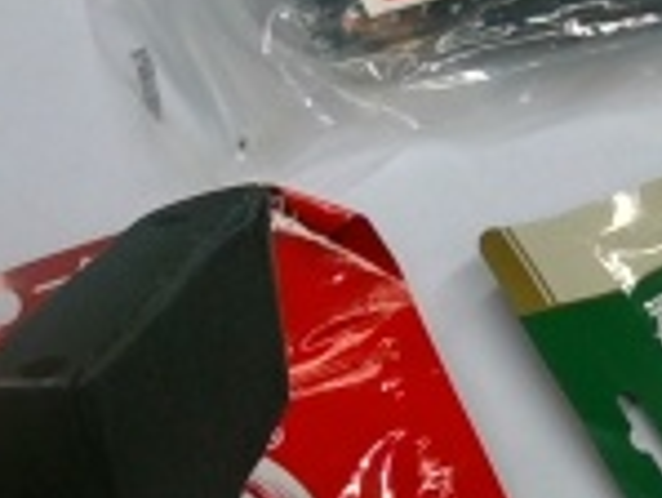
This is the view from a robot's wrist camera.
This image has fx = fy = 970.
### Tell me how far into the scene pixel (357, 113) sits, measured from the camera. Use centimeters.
About 28.0 cm from the camera.

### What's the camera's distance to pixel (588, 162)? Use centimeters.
Around 26.8 cm.

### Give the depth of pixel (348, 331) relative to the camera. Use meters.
0.216 m.

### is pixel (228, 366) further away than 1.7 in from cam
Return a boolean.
True

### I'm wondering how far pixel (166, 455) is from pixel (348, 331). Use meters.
Approximately 0.133 m.

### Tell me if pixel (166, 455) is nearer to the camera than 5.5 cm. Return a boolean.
False

